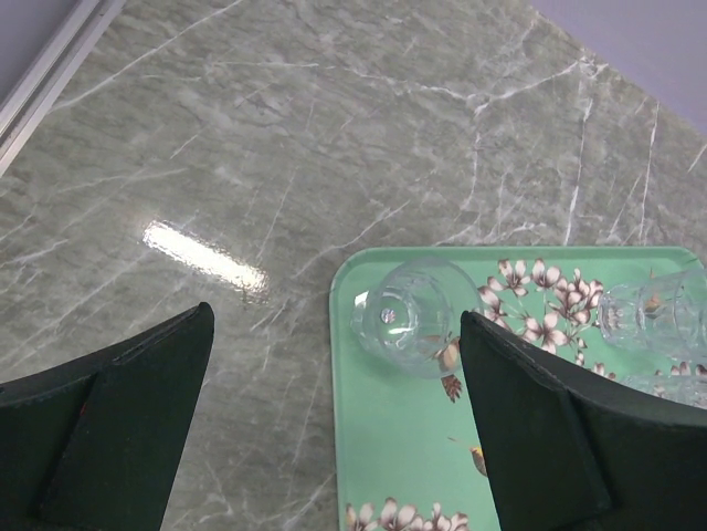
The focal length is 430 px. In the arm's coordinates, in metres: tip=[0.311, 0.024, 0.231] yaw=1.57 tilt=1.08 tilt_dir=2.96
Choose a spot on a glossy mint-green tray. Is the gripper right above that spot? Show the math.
Glossy mint-green tray: at (409, 453)
Going straight down, the gripper lands at: (260, 332)
Offset right in the picture ≈ 0.131 m
Offset up in the picture ≈ -0.101 m
Picture right, in the arm's axes = (cos(yaw), sin(yaw)) = (cos(1.57), sin(1.57)) = (0.001, 1.000)
Picture up, in the arm's axes = (-sin(yaw), cos(yaw)) = (-1.000, 0.001)
Move = offset right × picture right + offset up × picture up = 0.131 × (0.001, 1.000) + (-0.101) × (-1.000, 0.001) = (0.101, 0.131) m
New position = tip + move = (0.311, 0.024) + (0.101, 0.131) = (0.412, 0.155) m
Distance to move = √(0.101² + 0.131²) = 0.165 m
Lined up (within 0.02 m)? 0.165 ≥ 0.02, so no
